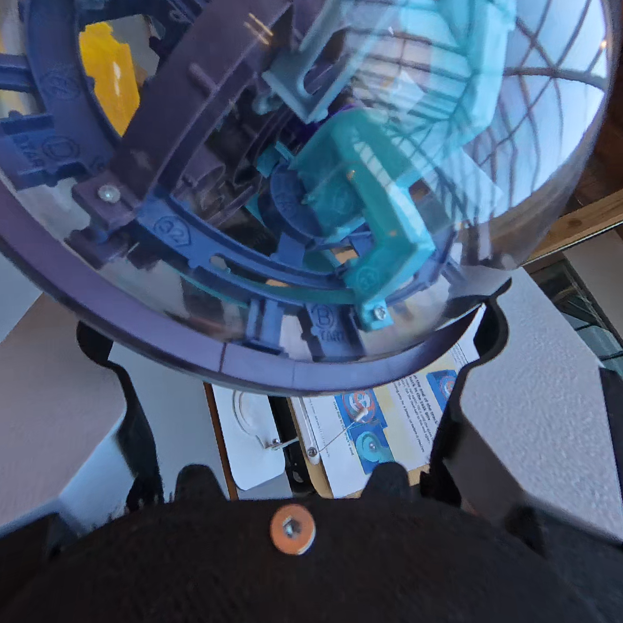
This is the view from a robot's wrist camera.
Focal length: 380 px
Where along the depth axis is point 394,345, counting from the camera? approx. 94 mm
Order point 607,331 and point 430,78 by distance to the camera: which is closest? point 430,78
Guess how far point 465,380 is from the lens. approx. 79 mm
Say the depth of point 132,134. approx. 76 mm
How far is point 73,80 from me, looking through this camera? approx. 71 mm
